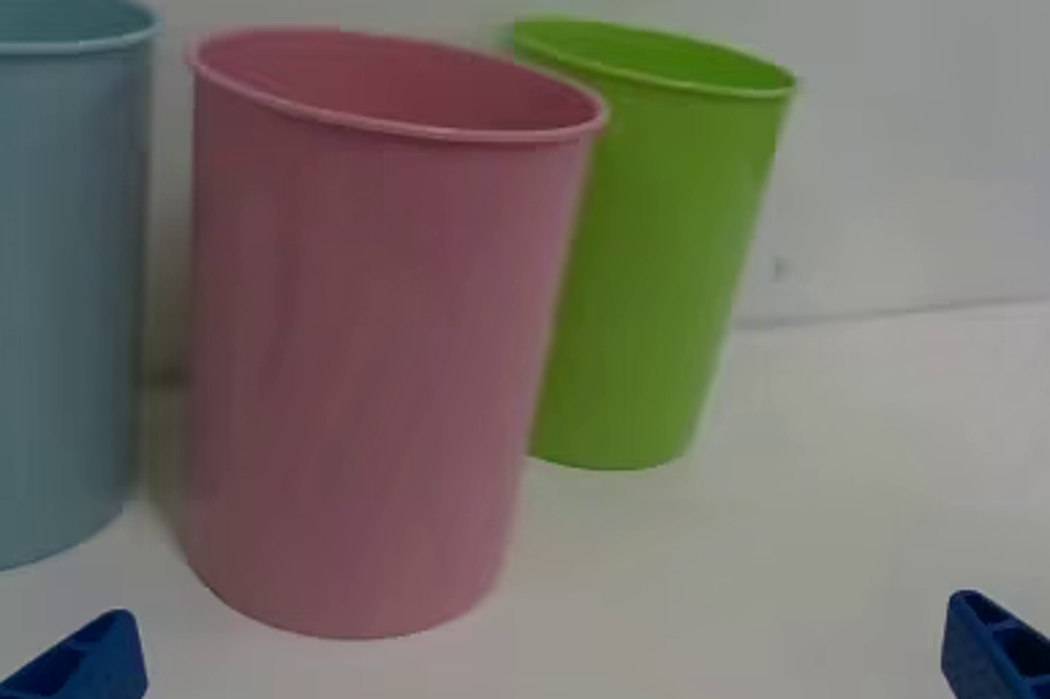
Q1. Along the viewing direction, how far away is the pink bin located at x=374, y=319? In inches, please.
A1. Depth: 15.1in.

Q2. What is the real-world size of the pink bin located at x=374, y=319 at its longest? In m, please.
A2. 0.268m end to end.

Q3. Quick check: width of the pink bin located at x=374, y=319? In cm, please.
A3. 14.2cm or so.

